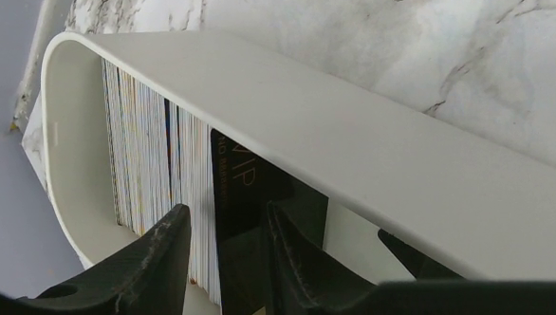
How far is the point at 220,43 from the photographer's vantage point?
0.568ft

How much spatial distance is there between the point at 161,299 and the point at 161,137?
3.09 inches

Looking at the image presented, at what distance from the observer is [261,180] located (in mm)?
144

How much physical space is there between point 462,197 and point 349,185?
0.095 feet

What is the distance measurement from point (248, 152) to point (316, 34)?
2.58 inches

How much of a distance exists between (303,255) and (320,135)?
33 mm

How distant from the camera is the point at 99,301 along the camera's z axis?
5.9 cm

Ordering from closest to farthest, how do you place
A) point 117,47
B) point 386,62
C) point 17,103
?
point 117,47, point 386,62, point 17,103

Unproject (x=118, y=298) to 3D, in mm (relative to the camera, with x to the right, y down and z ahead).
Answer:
(-26, 23, 65)

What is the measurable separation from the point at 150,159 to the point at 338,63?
0.086 m

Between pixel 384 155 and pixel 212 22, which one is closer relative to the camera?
pixel 384 155

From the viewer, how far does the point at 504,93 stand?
0.137m

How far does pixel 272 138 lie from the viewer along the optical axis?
0.337ft

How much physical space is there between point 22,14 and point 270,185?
295 millimetres

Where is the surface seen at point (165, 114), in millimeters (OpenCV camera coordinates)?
(-41, -16, 149)

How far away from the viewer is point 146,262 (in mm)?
88

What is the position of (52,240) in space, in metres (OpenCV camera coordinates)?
(-0.243, 0.090, 0.423)

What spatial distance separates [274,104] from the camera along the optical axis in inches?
4.87

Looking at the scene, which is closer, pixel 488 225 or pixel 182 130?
pixel 488 225

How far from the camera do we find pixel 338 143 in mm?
110

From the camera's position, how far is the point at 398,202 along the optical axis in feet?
0.295

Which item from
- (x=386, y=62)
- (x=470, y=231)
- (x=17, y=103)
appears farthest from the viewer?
(x=17, y=103)

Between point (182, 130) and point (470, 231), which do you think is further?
point (182, 130)
